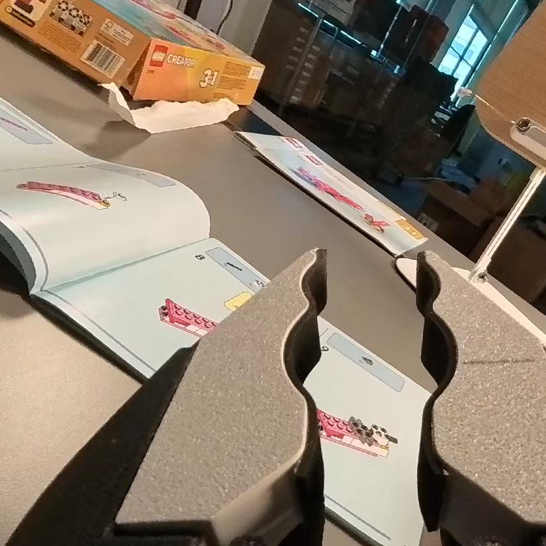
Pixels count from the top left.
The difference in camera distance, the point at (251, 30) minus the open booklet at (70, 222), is 339 cm.
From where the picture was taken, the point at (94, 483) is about 7 cm away.
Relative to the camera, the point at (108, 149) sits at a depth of 39 cm.
